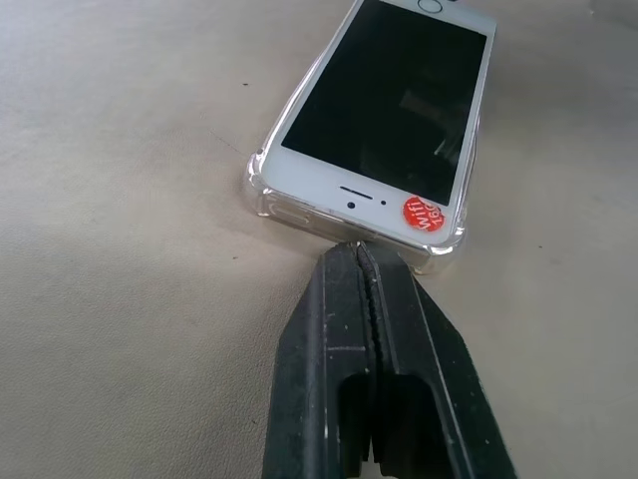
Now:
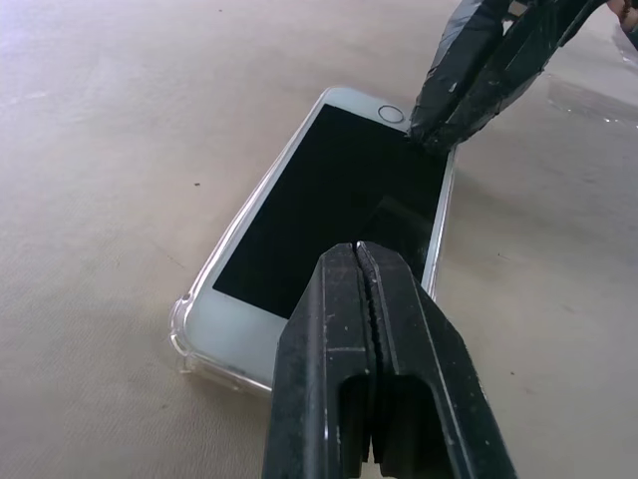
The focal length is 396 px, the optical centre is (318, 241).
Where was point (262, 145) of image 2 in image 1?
[303, 49]
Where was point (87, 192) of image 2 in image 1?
[147, 89]
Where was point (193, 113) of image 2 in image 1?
[236, 20]
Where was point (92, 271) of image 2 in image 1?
[161, 154]
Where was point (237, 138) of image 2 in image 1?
[279, 43]
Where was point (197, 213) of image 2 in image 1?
[248, 108]
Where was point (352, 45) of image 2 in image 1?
out of view
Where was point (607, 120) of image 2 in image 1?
out of view
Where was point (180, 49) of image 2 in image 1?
out of view
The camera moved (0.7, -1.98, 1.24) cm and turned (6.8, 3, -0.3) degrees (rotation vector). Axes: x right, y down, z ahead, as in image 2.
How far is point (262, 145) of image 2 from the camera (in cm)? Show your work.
Same point in image 1: (303, 49)
Lens distortion: small
Without the rotation = (303, 49) rotated by (-6.8, -3, 0.3) degrees = (284, 104)
Shift in y = 104 − 145 = -41 px
Pixels from centre = 104 − 241 = -137 px
Depth = (focal length × move down − pixels from centre × move ahead) / shift = (396 × (-1.98) − (-137) × 1.24) / (-41) = (-784.08 − (-169.88)) / (-41) = -614.2 / (-41) = 15.0 cm
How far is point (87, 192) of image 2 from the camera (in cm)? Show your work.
Same point in image 1: (147, 89)
Lens distortion: small
Without the rotation = (147, 89) rotated by (-6.8, -3, 0.3) degrees = (130, 137)
Shift in y = 137 − 192 = -55 px
Pixels from centre = 137 − 241 = -104 px
Depth = (focal length × move down − pixels from centre × move ahead) / shift = (396 × (-1.98) − (-104) × 1.24) / (-55) = (-784.08 − (-128.96)) / (-55) = -655.12 / (-55) = 11.9 cm
